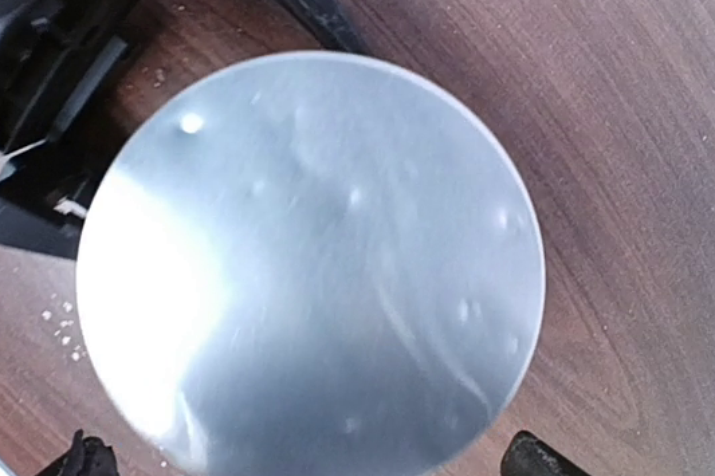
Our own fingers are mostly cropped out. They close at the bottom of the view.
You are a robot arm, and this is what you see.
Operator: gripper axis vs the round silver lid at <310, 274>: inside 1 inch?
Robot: no
